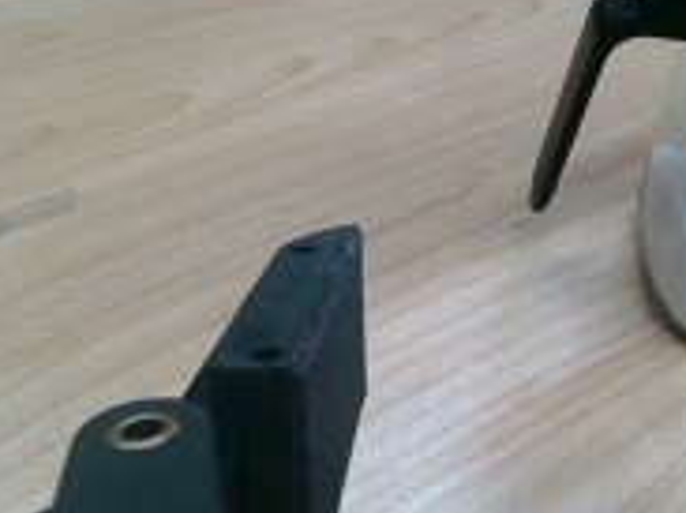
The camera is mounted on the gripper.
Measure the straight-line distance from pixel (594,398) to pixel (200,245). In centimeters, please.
10.8 centimeters or so.
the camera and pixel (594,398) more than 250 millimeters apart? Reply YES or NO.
NO
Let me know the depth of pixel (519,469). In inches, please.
Pixel (519,469) sits about 6.5 inches away.
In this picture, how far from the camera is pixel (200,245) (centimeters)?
22.0 centimeters.
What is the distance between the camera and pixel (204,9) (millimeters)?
Looks like 332 millimeters.
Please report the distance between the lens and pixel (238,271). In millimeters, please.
I'd estimate 212 millimeters.
